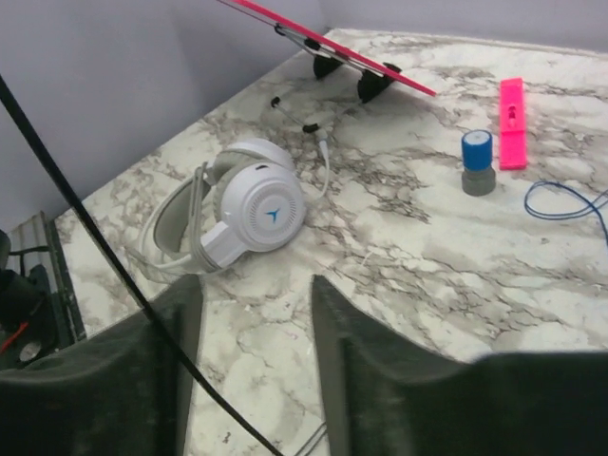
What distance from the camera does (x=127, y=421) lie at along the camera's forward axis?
0.228 feet

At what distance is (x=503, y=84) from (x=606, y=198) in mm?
213

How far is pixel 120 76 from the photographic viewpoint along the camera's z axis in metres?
0.748

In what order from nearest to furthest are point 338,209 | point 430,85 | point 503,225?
point 503,225 < point 338,209 < point 430,85

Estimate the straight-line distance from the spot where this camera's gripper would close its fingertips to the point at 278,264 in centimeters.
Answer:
32.2

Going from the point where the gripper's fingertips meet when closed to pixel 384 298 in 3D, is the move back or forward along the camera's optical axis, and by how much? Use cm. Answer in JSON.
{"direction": "forward", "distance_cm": 24.7}

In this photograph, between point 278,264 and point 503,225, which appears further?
point 278,264

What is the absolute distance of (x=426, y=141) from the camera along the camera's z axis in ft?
1.760

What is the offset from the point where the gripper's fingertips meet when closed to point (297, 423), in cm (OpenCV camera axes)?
(1.2, 14.1, 19.0)

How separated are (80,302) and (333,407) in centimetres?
54.8

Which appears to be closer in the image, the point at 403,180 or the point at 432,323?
the point at 432,323

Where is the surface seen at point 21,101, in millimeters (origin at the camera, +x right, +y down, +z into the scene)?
(-489, -220, 671)

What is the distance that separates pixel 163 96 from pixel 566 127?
0.681 meters

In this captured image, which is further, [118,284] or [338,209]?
[118,284]

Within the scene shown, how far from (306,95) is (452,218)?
402 mm

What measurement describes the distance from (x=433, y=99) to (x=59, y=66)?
623 millimetres

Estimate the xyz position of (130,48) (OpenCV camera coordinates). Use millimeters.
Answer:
(-323, -333, 740)

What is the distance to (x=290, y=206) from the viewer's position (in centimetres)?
45.5

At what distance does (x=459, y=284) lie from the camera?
0.381 meters

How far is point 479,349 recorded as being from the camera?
1.101 ft

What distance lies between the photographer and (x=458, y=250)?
40.7 centimetres

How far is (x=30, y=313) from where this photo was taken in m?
0.531

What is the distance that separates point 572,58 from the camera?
0.558 m

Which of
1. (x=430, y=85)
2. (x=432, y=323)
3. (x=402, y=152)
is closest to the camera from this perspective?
(x=432, y=323)

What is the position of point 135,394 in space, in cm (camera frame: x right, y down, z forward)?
(-3.1, 3.1, 7.3)

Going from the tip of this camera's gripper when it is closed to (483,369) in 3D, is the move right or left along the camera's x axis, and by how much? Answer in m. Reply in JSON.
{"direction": "right", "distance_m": 0.032}

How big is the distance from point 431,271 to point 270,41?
696 mm
